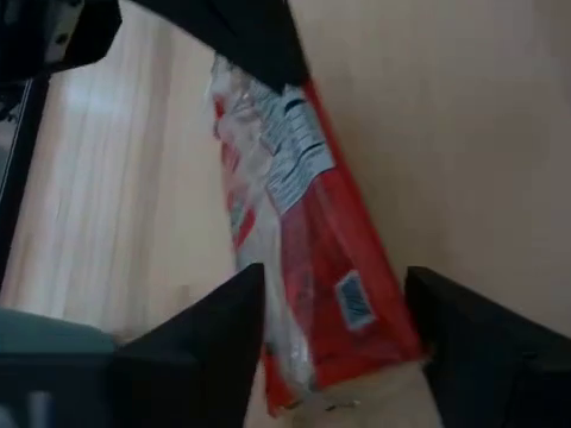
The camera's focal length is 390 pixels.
depth of the surface at (337, 107)
(A) 117 mm
(B) 197 mm
B
How far do you reckon the surface at (388, 313) is from the surface at (466, 211)?
(A) 159 mm
(B) 75 mm
B
Between the surface at (466, 211) and the surface at (407, 348), which is further from where the shot was taken?
(A) the surface at (466, 211)
(B) the surface at (407, 348)
A
What is the distance between the camera and the surface at (132, 259)?
(A) 275 mm
(B) 866 mm
(C) 403 mm
(D) 591 mm
A
Distance between the surface at (407, 348) and the surface at (132, 259) please
(A) 234 mm
(B) 507 mm
A
For this image, is the surface at (23, 188) less than 610 mm away from the camera?
(A) Yes
(B) No
A
Is the distance from the camera to the surface at (388, 313) smaller than the distance from the camera to the surface at (464, 164)?
(A) No
(B) Yes
B
